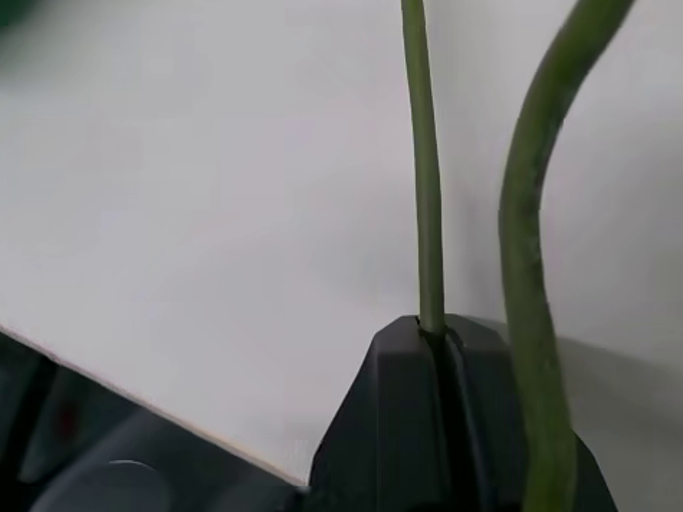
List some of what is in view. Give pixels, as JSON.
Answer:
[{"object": "wire hanger", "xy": [419, 151]}]

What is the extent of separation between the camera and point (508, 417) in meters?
0.064

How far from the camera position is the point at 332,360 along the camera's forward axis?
0.107m

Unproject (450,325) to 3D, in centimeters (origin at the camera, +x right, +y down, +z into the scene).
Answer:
(1.6, 1.0, 8.2)

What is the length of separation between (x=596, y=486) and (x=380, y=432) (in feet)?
0.080

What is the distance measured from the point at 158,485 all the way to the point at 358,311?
0.693 feet

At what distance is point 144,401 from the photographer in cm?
12.0

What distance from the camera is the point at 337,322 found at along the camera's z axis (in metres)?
0.107

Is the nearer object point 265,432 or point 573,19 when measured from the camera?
point 573,19

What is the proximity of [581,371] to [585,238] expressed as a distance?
0.86 inches

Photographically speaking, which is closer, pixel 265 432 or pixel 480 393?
pixel 480 393

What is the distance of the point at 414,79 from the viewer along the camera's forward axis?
0.307ft

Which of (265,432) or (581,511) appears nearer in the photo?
(581,511)

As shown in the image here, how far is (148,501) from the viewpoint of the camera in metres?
0.263

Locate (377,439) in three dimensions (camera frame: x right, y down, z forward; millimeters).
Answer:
(4, 21, 62)

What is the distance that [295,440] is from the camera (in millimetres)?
107

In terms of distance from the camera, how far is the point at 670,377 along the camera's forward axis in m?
0.085
